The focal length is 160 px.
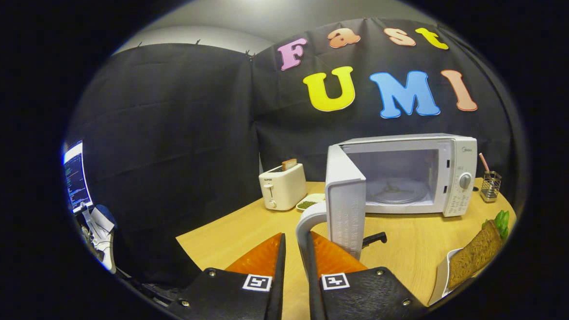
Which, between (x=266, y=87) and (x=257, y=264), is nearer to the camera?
(x=257, y=264)

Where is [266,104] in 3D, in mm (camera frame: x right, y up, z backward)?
(-136, 469, -1100)

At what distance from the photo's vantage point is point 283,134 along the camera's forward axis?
3.457ft

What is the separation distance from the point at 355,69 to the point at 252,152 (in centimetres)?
93.2

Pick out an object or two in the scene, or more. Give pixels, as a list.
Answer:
- microwave [409, 176]

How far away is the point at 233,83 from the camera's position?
3.353ft

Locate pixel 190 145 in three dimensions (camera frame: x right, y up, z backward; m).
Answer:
(-0.556, 0.110, -0.820)

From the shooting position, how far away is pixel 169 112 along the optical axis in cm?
71.0

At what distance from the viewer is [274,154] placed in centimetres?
112.3

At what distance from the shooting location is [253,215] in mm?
597

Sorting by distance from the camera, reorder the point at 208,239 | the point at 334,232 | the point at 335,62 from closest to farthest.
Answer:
the point at 334,232, the point at 208,239, the point at 335,62

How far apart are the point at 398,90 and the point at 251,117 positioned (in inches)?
38.78

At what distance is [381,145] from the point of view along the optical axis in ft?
1.111

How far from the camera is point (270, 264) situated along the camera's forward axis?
0.271ft

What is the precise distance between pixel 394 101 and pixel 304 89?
0.546 meters

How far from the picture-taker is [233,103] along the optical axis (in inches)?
40.55

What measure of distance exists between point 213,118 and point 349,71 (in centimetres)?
88.3

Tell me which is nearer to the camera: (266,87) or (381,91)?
(381,91)
